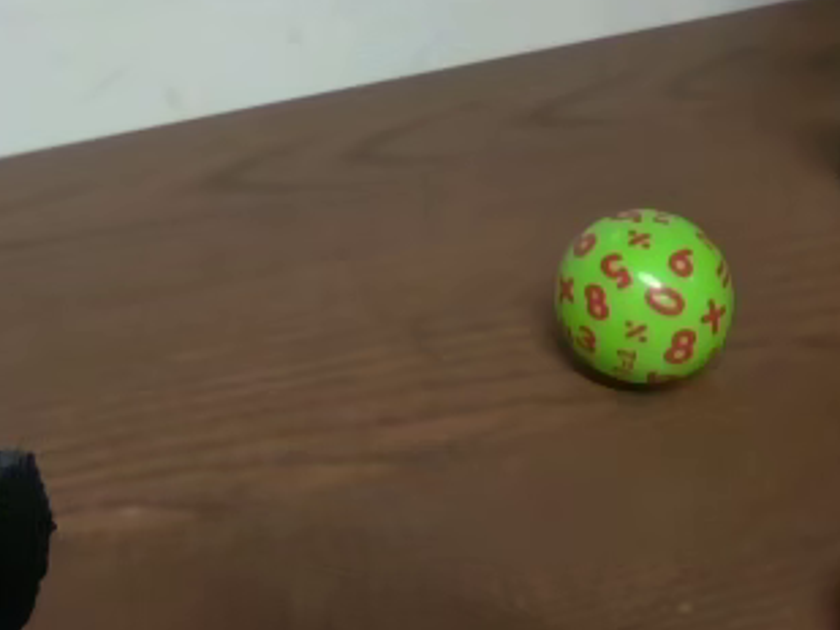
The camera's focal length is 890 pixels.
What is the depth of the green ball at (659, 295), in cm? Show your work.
Actual span ≈ 6.3 cm
Opposite edges: (555, 295), (732, 295)
Span in the image = 732 − 555 = 177 px
Distance from the camera = focal length × actual span / span in the image = 890 × 6.3 / 177 = 31.7 cm
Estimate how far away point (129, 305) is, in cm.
43.2
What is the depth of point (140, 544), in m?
0.307
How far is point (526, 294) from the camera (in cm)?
40.1
